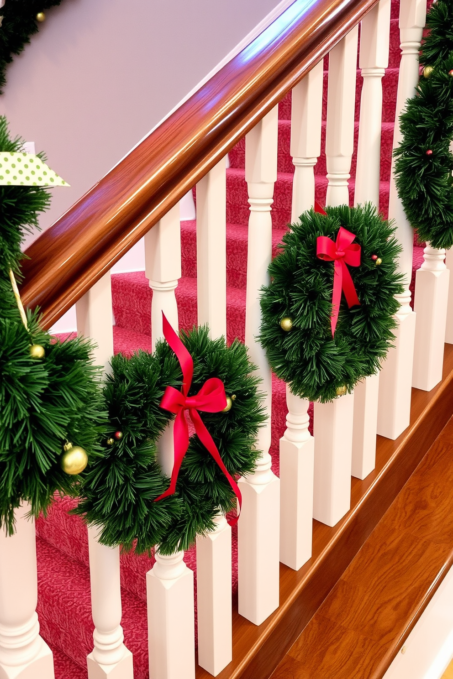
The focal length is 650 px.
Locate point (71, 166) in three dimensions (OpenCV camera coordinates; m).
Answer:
(-0.59, -0.65, 2.46)

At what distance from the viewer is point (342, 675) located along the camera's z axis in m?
1.24

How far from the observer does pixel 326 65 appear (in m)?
2.62

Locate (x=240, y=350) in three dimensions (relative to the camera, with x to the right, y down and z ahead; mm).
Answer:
(21, 17, 966)

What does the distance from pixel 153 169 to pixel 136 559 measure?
2.62ft

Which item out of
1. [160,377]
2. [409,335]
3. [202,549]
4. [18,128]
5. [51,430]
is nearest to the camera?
[51,430]

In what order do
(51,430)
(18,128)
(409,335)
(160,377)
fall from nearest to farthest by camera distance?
(51,430)
(160,377)
(409,335)
(18,128)

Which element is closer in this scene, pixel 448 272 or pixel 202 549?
pixel 202 549

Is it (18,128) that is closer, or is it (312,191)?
(312,191)

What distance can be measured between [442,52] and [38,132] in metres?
1.65

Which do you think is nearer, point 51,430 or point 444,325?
point 51,430

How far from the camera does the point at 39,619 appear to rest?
140 centimetres

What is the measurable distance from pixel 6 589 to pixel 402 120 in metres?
1.09

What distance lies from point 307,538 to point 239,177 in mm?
1354

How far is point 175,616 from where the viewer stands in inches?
40.3

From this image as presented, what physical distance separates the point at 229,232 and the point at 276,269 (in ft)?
3.24

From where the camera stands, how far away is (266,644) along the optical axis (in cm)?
121

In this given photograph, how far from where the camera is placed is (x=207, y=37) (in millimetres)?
2527

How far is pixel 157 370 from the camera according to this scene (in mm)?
859

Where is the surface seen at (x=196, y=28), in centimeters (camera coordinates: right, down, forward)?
(-12, -120, 250)

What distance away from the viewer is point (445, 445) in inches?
65.8

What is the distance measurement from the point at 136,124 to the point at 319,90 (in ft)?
5.01

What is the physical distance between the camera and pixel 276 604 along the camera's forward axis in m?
1.24
